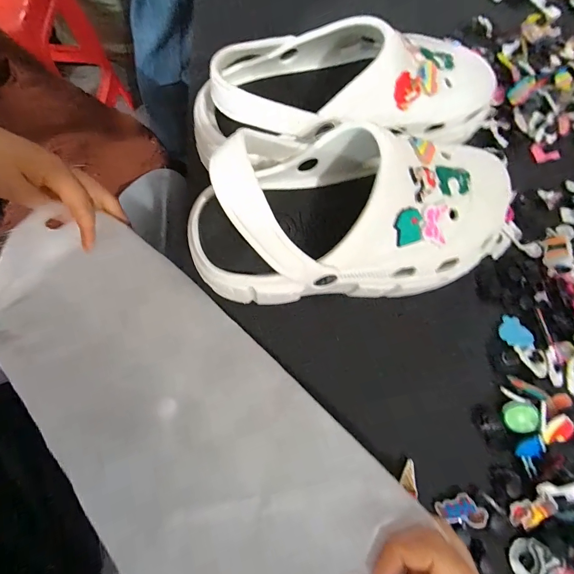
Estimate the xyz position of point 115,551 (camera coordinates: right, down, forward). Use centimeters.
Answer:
(-10.5, 16.0, 20.9)

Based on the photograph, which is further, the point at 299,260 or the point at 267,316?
the point at 267,316

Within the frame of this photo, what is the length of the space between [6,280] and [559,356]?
486 millimetres

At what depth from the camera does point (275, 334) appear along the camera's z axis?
29.2 cm

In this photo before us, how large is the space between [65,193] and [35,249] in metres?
0.061

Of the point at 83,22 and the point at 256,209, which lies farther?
the point at 83,22

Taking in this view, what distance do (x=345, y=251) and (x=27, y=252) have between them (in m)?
0.287

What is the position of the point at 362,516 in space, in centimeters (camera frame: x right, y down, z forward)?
(4.6, 14.2, 22.6)

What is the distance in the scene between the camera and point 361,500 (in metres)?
0.231

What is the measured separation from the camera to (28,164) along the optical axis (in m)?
0.284

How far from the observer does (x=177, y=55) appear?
0.766 m

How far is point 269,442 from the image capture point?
245 mm

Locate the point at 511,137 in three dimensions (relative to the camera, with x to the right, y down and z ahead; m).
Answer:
(0.232, -0.158, 0.380)

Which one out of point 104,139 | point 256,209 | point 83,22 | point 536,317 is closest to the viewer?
point 256,209

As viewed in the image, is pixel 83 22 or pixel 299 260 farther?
pixel 83 22

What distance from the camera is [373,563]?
213 mm

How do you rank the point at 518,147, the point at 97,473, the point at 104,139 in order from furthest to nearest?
the point at 104,139 → the point at 518,147 → the point at 97,473

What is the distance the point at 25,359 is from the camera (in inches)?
10.20

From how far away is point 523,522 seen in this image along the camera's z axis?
0.906ft

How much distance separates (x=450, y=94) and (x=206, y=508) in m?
0.350

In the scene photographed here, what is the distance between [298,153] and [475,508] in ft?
0.941

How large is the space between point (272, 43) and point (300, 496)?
32.7 centimetres

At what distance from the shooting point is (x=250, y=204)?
0.196 meters
